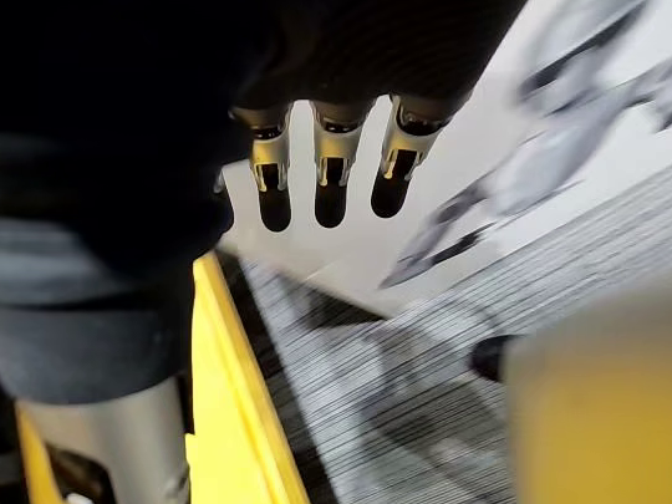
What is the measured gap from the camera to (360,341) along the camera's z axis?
594 millimetres

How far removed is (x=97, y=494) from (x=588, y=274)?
0.590 m

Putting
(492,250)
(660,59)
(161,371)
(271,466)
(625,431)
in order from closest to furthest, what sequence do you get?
(161,371) → (625,431) → (660,59) → (271,466) → (492,250)

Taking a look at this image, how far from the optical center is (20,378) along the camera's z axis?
5.4 centimetres

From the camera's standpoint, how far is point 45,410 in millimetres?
57

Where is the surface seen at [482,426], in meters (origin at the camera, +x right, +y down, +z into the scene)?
(0.201, 0.241, 0.509)

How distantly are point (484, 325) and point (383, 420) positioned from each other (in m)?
0.206

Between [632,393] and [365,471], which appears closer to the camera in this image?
[632,393]

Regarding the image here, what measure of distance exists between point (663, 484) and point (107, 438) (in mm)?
193

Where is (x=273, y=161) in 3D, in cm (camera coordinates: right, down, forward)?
(-2.3, -3.3, 13.6)

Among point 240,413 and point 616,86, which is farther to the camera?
point 240,413

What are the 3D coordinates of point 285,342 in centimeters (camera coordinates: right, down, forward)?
(-9.0, 16.2, 64.3)

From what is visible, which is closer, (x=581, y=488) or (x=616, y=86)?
(x=581, y=488)

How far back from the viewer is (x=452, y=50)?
2.53 inches

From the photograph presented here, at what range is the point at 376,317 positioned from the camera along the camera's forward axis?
23.26 inches

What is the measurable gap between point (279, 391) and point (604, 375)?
54.8cm

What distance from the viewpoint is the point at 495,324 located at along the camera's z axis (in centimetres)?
53.8

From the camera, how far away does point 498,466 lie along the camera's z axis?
0.494m

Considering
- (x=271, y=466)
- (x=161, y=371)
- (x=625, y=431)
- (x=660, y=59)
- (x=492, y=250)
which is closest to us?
(x=161, y=371)

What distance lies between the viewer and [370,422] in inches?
22.18

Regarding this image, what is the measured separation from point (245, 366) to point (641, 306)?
1.294ft

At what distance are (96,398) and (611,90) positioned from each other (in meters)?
0.305

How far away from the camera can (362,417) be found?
57.0 cm
